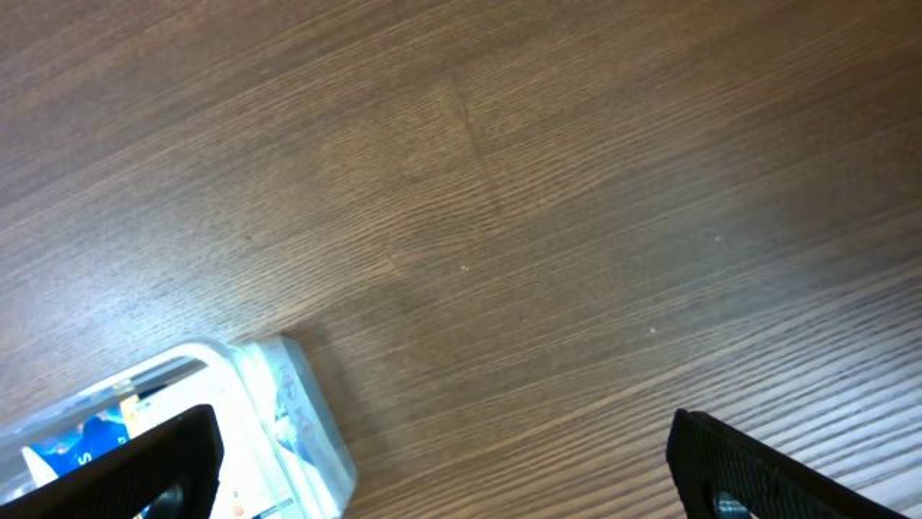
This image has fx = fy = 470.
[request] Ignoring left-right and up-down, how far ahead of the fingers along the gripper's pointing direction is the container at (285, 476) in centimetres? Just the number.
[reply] 10.7
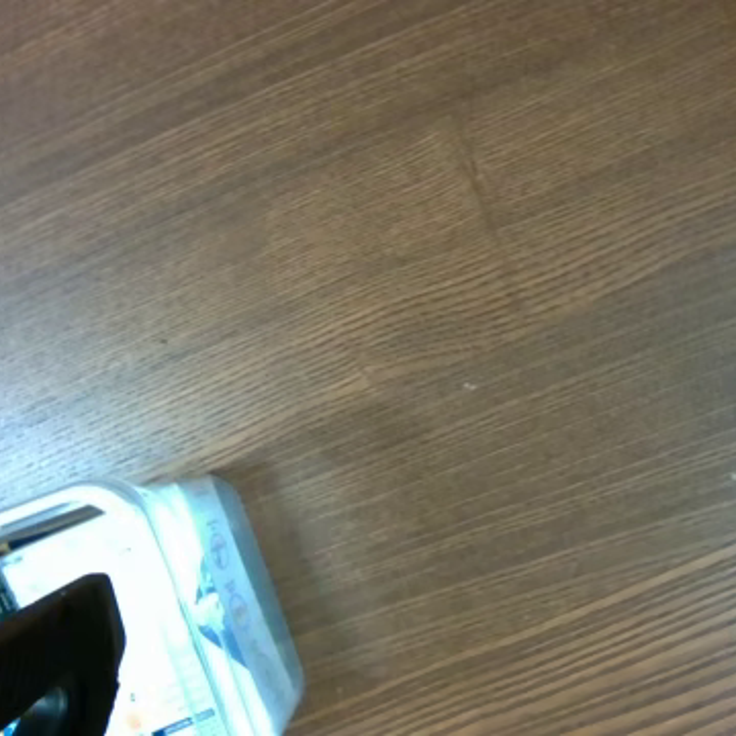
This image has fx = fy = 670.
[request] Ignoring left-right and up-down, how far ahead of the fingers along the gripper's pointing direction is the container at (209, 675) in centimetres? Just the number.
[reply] 10.7
